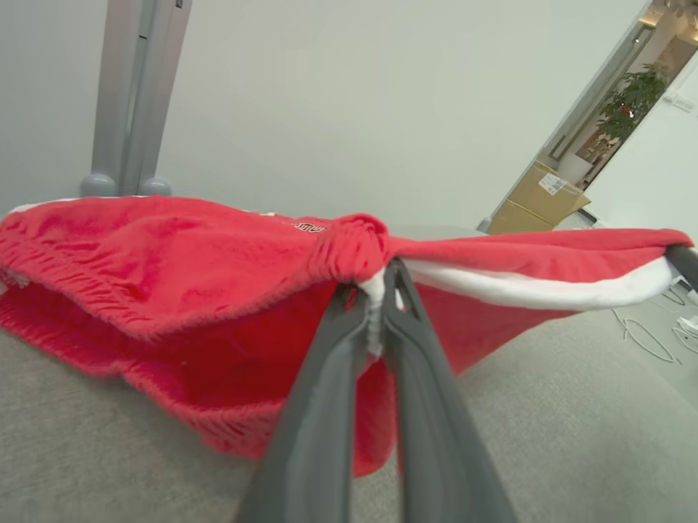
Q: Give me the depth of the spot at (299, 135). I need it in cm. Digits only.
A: 57.6
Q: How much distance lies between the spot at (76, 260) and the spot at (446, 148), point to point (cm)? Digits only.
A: 75.5
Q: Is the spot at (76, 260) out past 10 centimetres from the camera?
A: Yes.
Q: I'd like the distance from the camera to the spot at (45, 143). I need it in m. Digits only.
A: 0.411
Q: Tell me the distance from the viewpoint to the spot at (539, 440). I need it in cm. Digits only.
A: 22.9
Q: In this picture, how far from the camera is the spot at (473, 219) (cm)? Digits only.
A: 107.9
